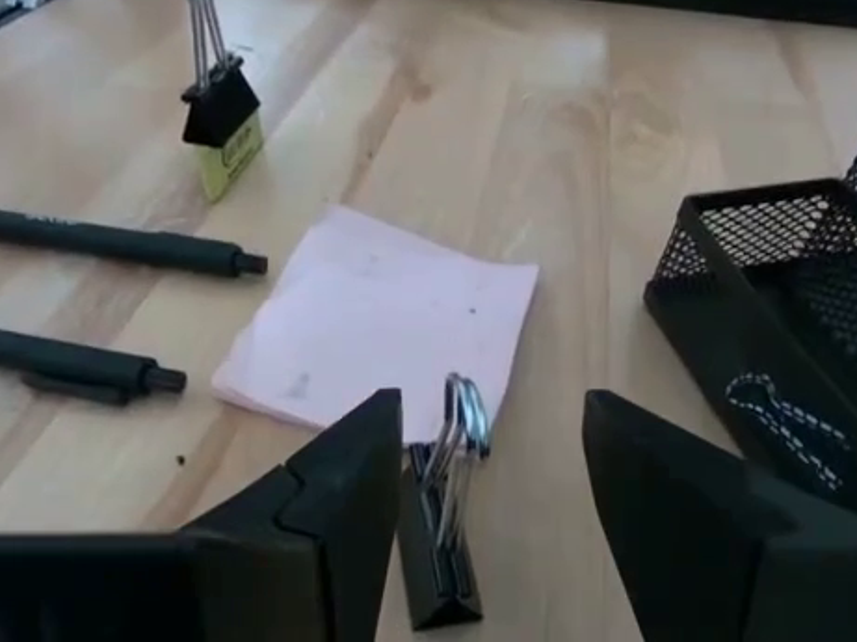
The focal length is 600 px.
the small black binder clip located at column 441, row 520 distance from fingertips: 2.9cm
